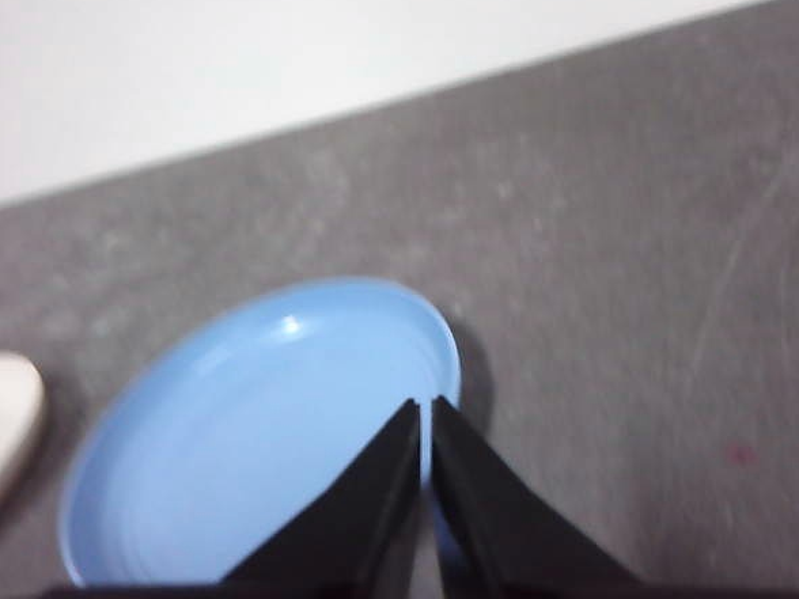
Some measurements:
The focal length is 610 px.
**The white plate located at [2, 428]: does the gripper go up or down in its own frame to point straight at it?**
down

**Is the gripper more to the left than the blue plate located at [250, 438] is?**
no

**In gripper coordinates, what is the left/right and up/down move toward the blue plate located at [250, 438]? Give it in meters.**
left: 0.089m / down: 0.121m

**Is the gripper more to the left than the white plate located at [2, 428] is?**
no

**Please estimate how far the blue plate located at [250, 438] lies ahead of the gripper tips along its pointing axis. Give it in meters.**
0.158m

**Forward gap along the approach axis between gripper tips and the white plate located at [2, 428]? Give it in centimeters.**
21.6cm

